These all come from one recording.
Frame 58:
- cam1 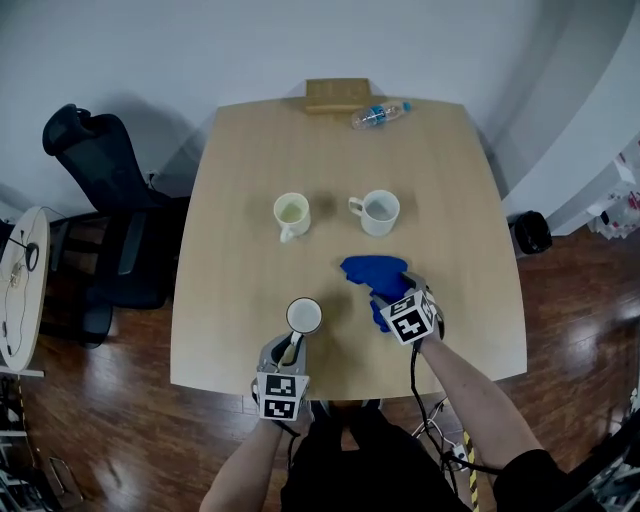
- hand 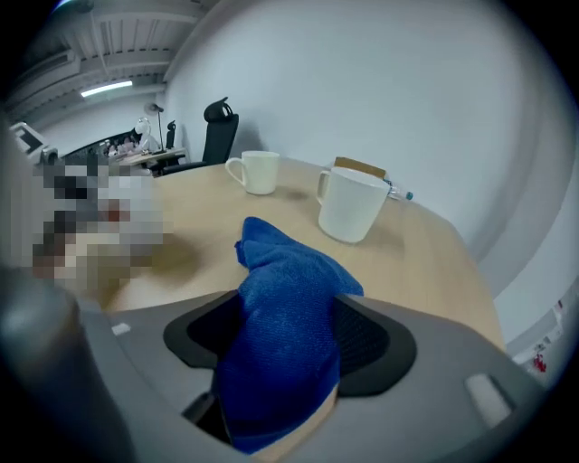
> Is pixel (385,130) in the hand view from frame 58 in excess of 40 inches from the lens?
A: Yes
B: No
B
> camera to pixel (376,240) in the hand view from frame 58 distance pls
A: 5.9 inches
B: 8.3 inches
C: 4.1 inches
B
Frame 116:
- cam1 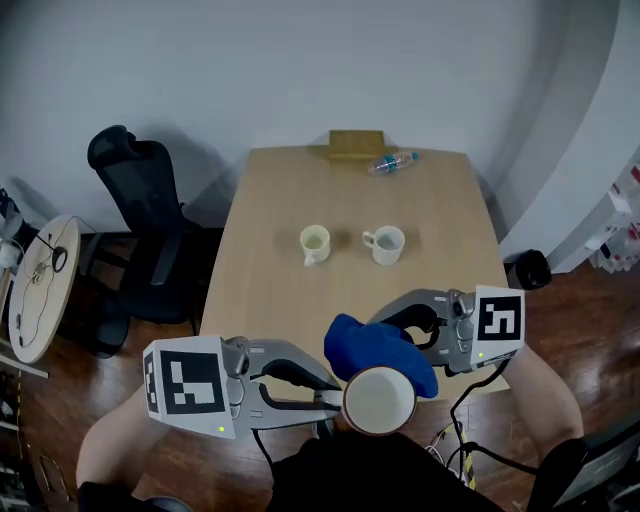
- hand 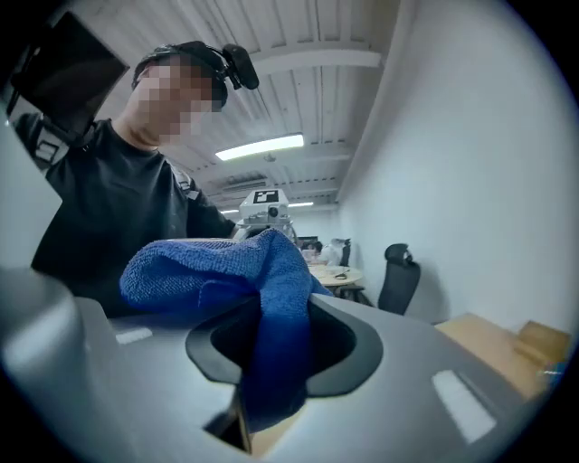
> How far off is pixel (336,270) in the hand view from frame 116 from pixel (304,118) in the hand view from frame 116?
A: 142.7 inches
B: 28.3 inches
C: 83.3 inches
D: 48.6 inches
C
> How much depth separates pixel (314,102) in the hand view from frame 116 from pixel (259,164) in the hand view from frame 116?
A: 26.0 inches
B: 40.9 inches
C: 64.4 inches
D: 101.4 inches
B
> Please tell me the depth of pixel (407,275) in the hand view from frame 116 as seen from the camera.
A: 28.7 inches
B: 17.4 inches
A
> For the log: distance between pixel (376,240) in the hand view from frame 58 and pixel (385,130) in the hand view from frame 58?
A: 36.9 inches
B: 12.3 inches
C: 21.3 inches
C
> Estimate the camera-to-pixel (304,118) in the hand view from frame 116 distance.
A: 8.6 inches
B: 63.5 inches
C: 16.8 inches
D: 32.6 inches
B
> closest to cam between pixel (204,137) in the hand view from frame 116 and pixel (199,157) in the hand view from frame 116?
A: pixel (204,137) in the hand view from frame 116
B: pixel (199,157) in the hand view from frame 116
A
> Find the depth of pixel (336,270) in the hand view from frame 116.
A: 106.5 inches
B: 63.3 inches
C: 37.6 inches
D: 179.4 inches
B
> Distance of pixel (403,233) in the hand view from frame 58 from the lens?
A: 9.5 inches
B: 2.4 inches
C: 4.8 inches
A
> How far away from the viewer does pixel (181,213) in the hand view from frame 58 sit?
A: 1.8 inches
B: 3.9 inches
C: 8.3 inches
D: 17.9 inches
C
